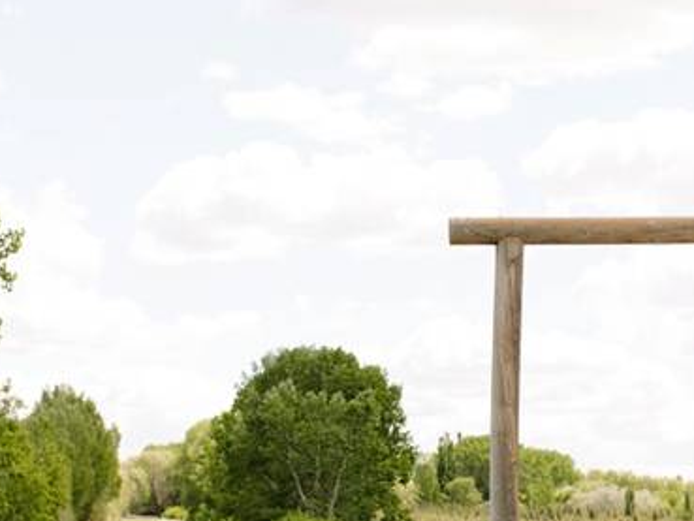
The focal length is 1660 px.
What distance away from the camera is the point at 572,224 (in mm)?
17838

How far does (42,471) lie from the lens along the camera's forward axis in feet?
205

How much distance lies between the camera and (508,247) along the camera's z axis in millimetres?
17756

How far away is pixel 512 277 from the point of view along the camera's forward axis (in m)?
17.7

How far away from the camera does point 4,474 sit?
189 feet
